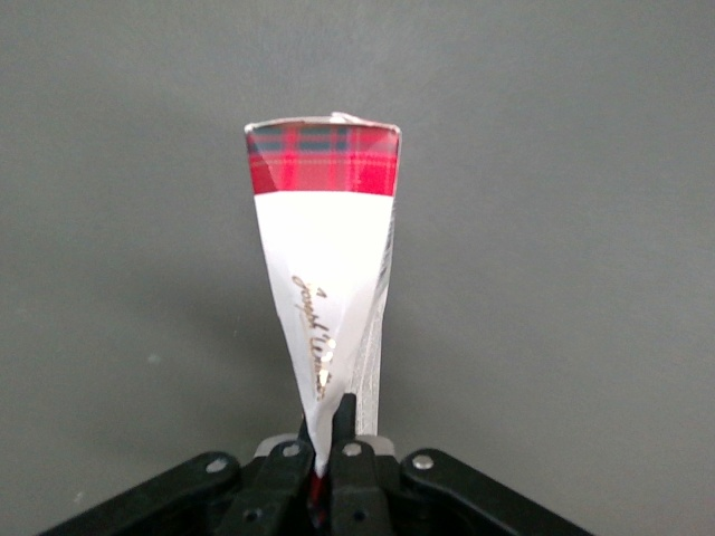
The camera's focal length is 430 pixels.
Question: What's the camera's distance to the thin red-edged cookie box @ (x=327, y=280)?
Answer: about 0.120 metres

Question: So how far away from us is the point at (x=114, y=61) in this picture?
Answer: about 0.237 metres

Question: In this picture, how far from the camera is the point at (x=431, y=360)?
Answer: about 0.279 metres

